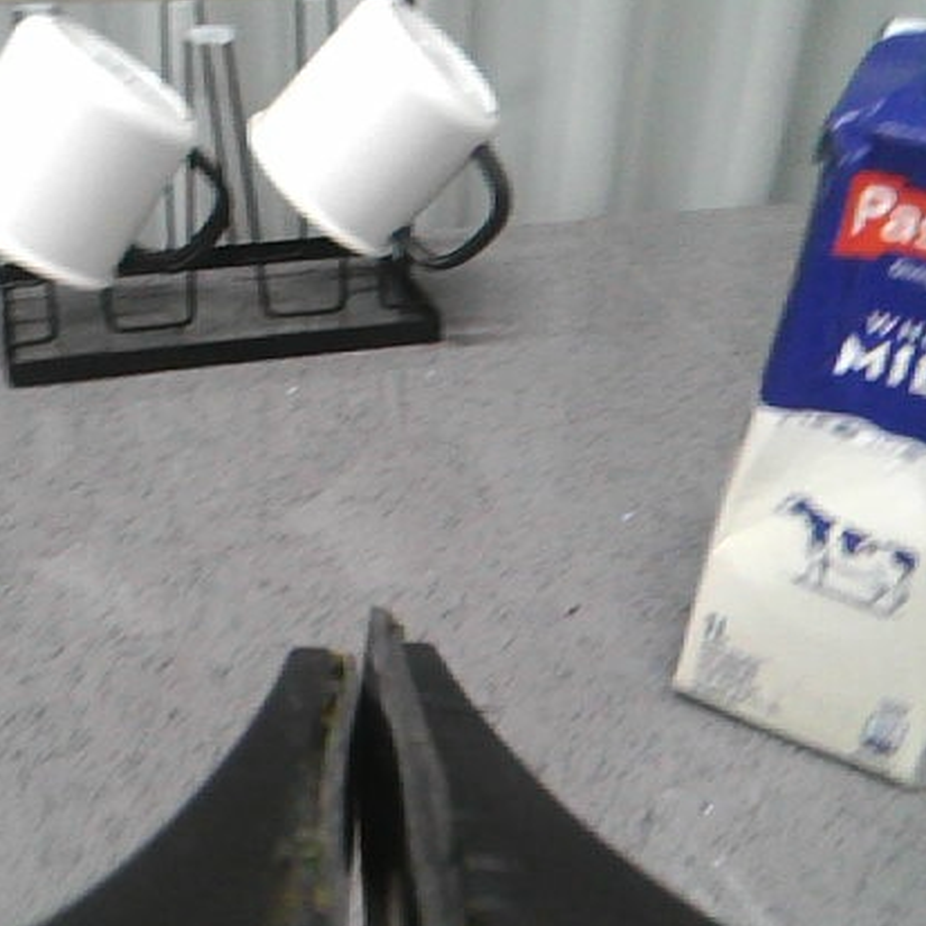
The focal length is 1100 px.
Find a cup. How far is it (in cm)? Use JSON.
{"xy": [70, 142], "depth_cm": 45.1}
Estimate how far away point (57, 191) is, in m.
0.460
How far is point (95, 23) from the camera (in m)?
0.579
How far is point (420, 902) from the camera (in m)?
0.075
